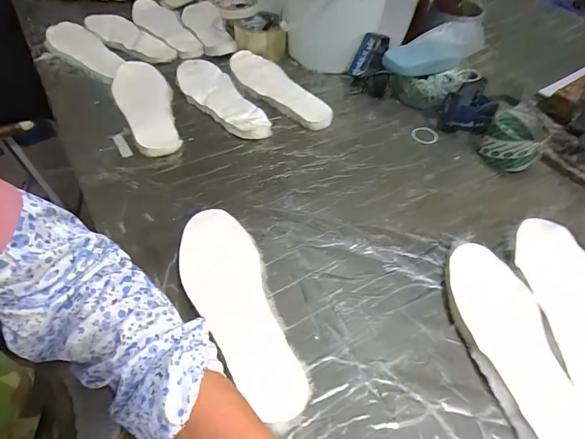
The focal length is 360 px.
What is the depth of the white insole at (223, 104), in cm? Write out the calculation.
Endpoints: (179, 65), (269, 136)
Physical size ≈ 20.5 cm
Size in the image = √((269 - 179)² + (136 - 65)²) = 115 px
Distance from the camera = focal length · physical size / size in the image = 360 · 20.5 / 115 = 64.2 cm
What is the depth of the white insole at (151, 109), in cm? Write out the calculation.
Endpoints: (126, 61), (171, 154)
Physical size ≈ 17.9 cm
Size in the image = √((171 - 126)² + (154 - 61)²) = 103 px
Distance from the camera = focal length · physical size / size in the image = 360 · 17.9 / 103 = 62.6 cm
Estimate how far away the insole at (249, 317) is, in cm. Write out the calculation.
Endpoints: (199, 212), (280, 422)
Physical size ≈ 24.8 cm
Size in the image = √((280 - 199)² + (422 - 212)²) = 225 px
Distance from the camera = focal length · physical size / size in the image = 360 · 24.8 / 225 = 39.7 cm
